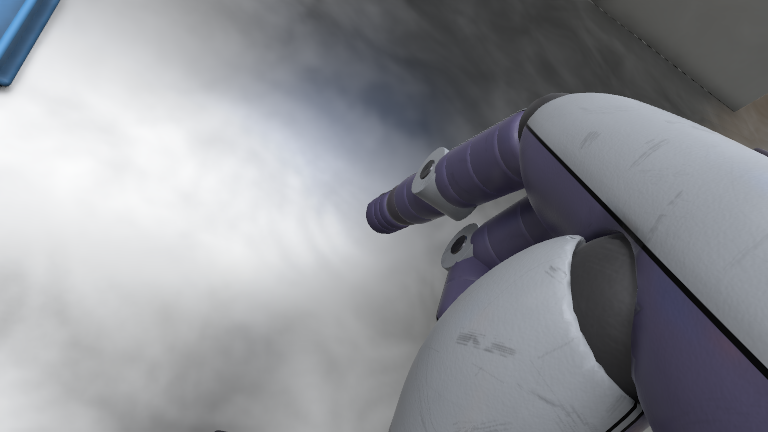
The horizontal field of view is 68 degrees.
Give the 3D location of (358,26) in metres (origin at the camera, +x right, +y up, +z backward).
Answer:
(-0.017, 0.123, -0.373)

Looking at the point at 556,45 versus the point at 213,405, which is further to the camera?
the point at 556,45

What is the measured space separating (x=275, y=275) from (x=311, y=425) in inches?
2.56

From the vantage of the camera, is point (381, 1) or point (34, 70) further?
point (381, 1)

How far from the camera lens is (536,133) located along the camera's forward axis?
0.117m

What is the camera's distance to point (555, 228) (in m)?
0.107

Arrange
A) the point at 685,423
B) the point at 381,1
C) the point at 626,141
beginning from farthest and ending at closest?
1. the point at 381,1
2. the point at 626,141
3. the point at 685,423

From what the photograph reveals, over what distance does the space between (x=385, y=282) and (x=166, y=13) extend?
173 mm

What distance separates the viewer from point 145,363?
0.206 meters

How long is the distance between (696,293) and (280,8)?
12.47 inches

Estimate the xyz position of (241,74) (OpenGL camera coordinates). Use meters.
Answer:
(-0.074, 0.073, -0.295)

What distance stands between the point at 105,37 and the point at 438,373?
0.240 meters

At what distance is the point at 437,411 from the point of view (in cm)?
8.8

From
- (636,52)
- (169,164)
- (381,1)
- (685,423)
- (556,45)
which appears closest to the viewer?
(685,423)

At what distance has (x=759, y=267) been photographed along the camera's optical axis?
6.1 centimetres

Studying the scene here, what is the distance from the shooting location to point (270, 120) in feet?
0.960

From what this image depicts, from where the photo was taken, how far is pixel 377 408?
25.3 cm

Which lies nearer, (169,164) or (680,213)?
(680,213)

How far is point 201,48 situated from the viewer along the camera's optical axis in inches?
11.34

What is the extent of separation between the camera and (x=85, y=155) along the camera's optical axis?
228 millimetres

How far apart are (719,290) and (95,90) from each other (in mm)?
249

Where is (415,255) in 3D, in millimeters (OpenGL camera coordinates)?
(17, -21, -309)

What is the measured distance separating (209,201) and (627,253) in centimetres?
20.4
